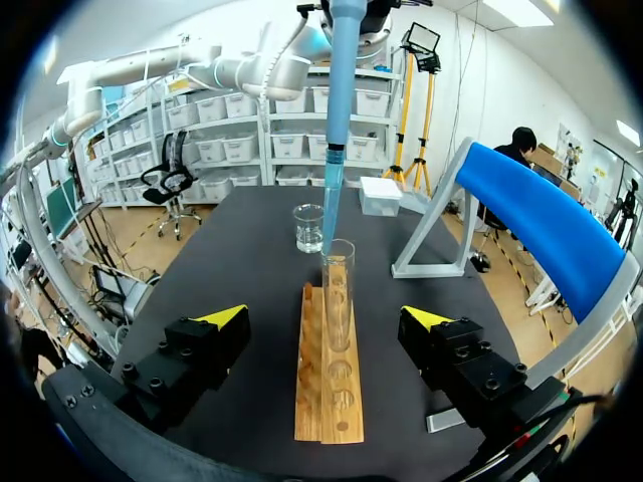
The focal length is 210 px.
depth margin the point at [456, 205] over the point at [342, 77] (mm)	2303
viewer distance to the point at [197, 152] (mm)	1817
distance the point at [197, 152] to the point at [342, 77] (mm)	2350
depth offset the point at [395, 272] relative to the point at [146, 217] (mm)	-1612
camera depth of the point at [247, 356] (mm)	247
